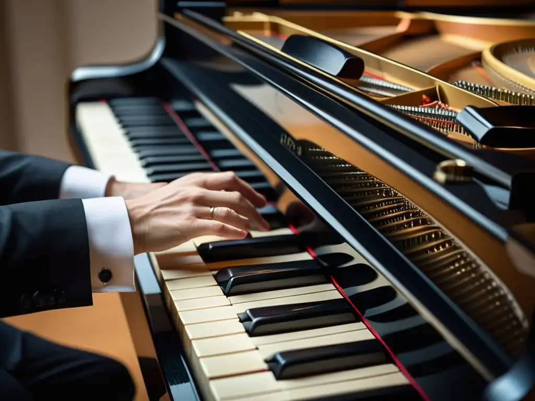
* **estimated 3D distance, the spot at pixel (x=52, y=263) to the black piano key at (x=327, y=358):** 291 mm
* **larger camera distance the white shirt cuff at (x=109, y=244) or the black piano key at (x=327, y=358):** the white shirt cuff
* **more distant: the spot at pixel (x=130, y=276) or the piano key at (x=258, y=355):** the spot at pixel (x=130, y=276)
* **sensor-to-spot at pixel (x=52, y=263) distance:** 872 mm
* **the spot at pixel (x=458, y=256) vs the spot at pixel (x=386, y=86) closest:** the spot at pixel (x=458, y=256)
